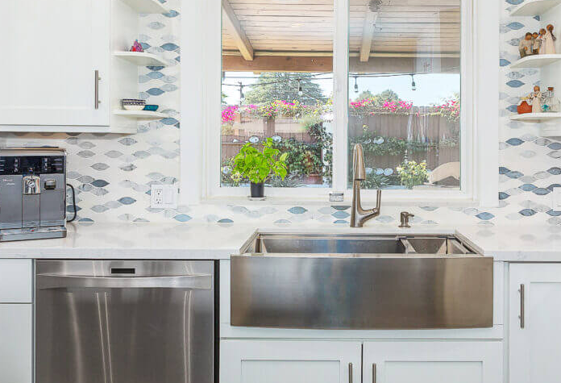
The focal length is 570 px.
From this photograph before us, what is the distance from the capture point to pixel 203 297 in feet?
7.04

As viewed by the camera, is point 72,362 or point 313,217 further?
point 313,217

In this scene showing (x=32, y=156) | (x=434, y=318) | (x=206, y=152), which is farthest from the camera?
(x=206, y=152)

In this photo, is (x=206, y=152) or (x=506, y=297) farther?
(x=206, y=152)

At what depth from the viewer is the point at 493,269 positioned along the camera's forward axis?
204 cm

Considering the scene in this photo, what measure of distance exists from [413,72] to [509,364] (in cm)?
142

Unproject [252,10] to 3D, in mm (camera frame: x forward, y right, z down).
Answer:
(2826, -131, -905)

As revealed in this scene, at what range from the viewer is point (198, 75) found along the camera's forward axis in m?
2.76

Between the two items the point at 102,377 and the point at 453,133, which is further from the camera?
the point at 453,133

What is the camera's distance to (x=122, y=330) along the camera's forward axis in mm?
2180

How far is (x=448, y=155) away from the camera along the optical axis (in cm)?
278

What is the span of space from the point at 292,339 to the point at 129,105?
48.8 inches

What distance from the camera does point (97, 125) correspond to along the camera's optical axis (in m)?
2.47

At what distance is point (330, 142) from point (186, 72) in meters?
0.77

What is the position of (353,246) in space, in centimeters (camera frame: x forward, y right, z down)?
(254, 33, 24)

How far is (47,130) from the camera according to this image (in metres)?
2.46

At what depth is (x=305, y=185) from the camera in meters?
2.86

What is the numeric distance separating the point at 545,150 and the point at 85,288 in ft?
6.90

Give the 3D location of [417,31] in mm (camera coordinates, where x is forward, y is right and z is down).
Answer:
(2772, 691, -804)

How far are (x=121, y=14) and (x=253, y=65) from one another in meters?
0.66

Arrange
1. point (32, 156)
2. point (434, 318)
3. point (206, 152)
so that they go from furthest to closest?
point (206, 152), point (32, 156), point (434, 318)

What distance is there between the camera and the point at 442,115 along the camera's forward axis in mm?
2775

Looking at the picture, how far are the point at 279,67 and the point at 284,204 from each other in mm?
680
